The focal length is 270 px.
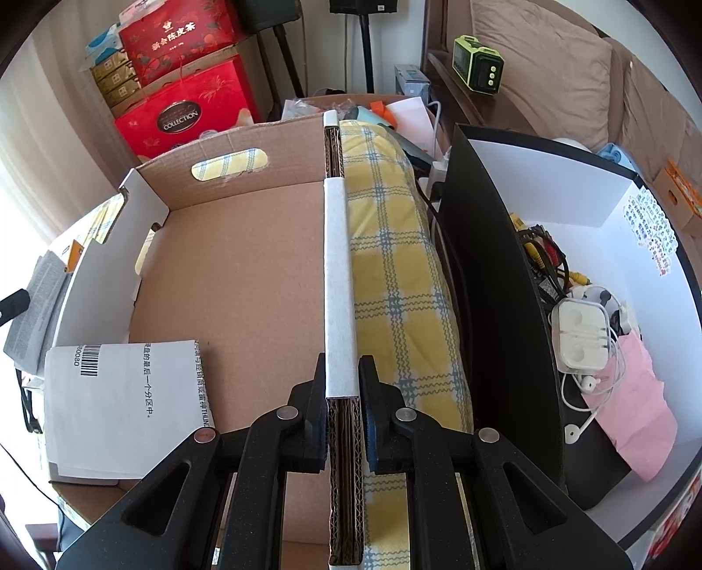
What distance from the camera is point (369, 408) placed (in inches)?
3.14

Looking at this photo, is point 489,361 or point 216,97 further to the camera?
point 216,97

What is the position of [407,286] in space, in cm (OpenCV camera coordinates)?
(3.6, -0.3, 15.4)

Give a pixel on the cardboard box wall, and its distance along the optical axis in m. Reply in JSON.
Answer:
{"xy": [336, 280], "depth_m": 0.095}

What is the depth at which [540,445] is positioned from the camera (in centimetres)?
8.6

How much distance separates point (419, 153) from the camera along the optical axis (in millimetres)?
472

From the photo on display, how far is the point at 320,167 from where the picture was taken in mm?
190

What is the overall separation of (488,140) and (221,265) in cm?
24.1

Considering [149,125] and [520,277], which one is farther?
[149,125]

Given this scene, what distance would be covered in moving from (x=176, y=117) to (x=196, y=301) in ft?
1.772

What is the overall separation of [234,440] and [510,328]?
14.2 centimetres

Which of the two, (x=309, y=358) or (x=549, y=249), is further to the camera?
(x=549, y=249)

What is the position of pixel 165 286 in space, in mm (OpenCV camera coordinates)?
(-135, -3, 172)

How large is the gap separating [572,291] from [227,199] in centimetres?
33.2

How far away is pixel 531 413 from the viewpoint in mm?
99

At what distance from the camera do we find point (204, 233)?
0.190 meters

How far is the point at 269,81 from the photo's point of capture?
0.645 meters

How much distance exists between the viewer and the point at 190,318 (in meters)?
0.158
